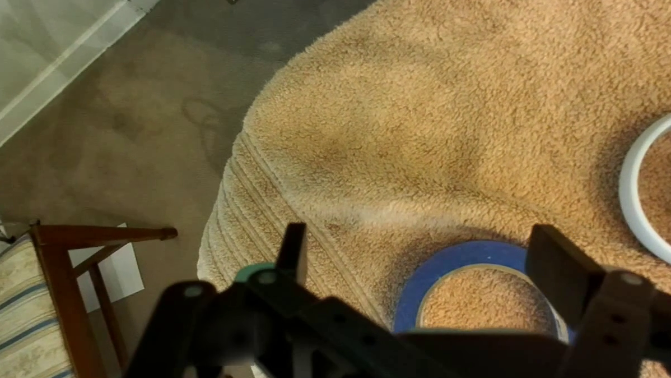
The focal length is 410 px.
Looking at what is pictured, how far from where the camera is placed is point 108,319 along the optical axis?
1137mm

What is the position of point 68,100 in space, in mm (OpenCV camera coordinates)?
(-893, -295, 1388)

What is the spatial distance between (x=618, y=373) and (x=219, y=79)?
4.095 feet

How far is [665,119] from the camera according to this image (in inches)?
8.61

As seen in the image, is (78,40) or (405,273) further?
(78,40)

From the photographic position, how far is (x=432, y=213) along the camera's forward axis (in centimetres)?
26.0

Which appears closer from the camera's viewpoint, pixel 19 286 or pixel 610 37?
pixel 610 37

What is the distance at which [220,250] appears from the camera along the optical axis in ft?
1.038

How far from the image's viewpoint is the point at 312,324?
0.289 ft

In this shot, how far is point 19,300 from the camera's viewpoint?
31.25 inches

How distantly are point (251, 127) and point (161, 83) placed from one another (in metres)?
1.104

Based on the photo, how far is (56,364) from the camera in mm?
759

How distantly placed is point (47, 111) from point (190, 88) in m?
0.576

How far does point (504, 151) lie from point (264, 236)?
17.6 cm

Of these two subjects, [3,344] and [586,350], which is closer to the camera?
[586,350]

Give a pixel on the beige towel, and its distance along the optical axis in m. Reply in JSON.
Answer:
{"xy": [397, 114], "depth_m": 0.281}

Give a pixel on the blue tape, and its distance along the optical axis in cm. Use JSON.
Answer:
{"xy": [470, 254], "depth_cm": 23.8}

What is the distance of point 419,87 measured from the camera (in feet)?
0.916

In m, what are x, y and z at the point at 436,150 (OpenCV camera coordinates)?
(0.067, -0.025, 0.273)
